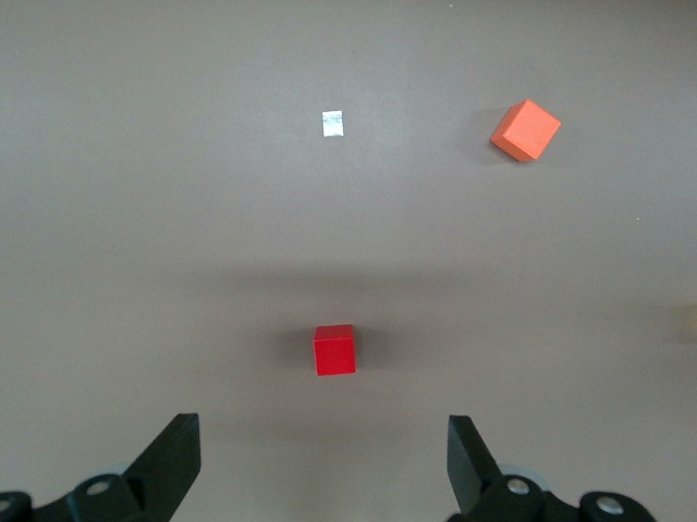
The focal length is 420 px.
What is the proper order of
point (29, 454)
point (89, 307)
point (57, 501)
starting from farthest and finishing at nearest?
point (29, 454) > point (89, 307) > point (57, 501)

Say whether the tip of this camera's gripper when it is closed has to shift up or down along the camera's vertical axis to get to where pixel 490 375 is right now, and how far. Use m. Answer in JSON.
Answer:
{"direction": "down", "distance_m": 0.091}

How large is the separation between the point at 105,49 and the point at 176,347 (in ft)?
1.245

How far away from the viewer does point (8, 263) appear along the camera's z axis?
0.546 meters

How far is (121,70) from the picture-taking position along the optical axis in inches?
19.70

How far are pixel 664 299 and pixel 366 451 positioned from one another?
0.461 m

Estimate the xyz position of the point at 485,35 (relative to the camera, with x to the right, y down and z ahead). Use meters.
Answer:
(0.158, -0.274, 0.498)

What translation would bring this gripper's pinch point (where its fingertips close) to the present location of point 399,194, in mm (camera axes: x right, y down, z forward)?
(70, -153, 369)

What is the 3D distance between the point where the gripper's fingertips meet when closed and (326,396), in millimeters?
441

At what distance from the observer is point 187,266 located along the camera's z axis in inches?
21.62

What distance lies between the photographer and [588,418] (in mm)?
598

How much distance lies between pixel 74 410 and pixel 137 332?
0.506 ft

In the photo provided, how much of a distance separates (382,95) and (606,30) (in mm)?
275

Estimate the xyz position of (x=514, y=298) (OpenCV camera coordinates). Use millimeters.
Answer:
(217, 44, 562)

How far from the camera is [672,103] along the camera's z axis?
20.25 inches

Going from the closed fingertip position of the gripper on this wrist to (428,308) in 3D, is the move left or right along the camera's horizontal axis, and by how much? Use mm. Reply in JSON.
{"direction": "right", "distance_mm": 112}

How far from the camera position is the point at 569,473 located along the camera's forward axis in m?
0.617

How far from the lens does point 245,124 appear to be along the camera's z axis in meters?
0.514

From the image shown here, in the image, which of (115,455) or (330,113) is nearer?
(330,113)

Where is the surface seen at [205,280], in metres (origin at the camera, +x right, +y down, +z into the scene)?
(-0.192, 0.019, 0.553)

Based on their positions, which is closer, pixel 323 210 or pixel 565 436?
pixel 323 210

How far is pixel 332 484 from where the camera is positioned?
0.616 meters

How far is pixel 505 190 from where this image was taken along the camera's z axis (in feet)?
1.750

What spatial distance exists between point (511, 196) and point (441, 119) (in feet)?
0.432

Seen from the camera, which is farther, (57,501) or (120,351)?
(120,351)

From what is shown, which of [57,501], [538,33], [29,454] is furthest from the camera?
[29,454]

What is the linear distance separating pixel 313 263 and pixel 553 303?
326 millimetres
